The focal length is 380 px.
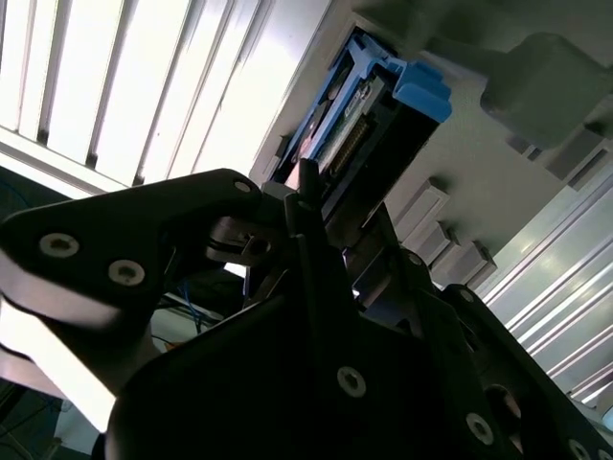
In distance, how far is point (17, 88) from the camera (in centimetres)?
28.3

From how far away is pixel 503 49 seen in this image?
238 mm

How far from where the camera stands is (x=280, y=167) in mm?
255

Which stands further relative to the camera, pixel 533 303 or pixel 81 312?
pixel 533 303

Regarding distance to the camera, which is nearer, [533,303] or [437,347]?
[437,347]

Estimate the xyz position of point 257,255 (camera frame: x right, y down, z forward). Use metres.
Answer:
(-0.015, 0.008, 0.116)

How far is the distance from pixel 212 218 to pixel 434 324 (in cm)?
6.3

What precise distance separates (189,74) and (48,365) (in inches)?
9.49

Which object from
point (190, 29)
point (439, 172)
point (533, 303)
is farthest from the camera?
point (533, 303)

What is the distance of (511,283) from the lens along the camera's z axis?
1.089 feet

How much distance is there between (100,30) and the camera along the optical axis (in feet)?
0.846

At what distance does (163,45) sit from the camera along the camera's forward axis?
26.0cm

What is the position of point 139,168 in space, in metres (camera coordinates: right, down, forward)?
(-0.136, -0.049, 0.309)

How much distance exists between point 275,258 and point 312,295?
3.6 centimetres

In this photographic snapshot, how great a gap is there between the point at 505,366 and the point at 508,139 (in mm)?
211

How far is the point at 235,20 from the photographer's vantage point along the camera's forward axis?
0.248m

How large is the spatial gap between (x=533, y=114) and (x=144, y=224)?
0.408ft

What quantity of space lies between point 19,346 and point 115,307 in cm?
2.8

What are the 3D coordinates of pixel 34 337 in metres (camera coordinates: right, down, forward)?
(-0.051, 0.021, 0.070)

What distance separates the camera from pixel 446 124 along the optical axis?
26.2 centimetres

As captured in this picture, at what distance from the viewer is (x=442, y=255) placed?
294 millimetres

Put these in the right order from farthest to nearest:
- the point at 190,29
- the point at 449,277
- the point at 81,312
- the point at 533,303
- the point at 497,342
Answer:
the point at 533,303 > the point at 449,277 > the point at 190,29 > the point at 497,342 > the point at 81,312

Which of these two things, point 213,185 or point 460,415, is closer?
point 460,415
